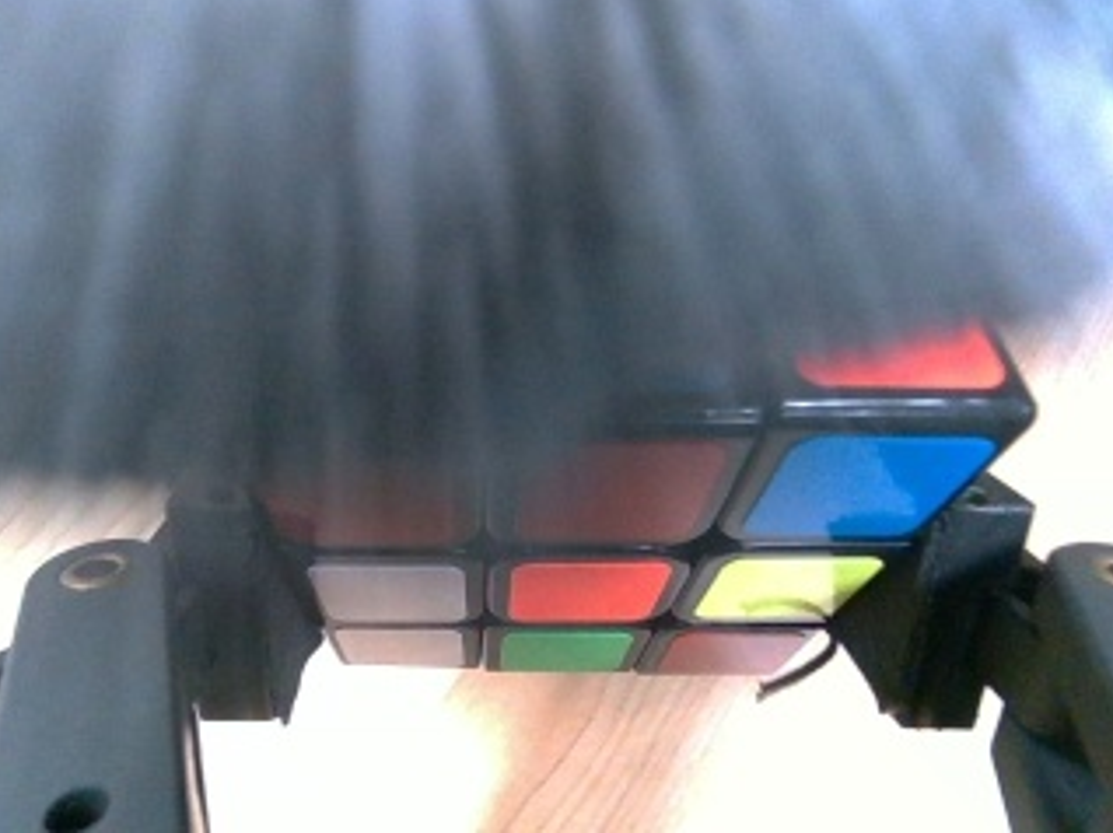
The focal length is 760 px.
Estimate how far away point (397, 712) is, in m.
0.136
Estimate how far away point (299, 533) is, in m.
0.081
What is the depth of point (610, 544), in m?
0.079
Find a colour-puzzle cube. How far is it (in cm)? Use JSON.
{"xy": [614, 586], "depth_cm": 8.5}
